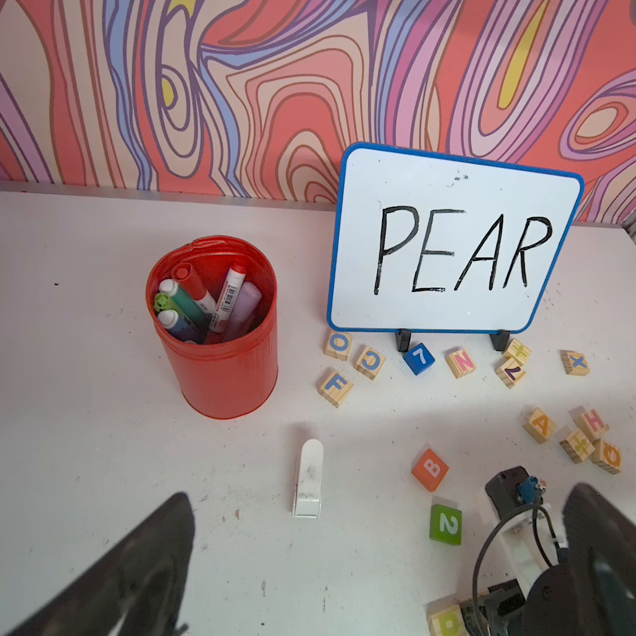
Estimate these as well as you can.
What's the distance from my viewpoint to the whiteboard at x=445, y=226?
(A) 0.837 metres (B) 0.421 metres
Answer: B
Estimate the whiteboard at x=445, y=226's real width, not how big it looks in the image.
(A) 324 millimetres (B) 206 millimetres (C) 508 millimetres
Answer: B
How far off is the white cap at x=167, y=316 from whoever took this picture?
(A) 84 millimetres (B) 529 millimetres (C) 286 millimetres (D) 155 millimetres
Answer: C
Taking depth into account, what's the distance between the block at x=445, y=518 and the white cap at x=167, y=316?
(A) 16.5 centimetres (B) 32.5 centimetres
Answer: B
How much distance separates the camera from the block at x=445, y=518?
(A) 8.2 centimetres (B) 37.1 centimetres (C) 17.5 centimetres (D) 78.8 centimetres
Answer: B
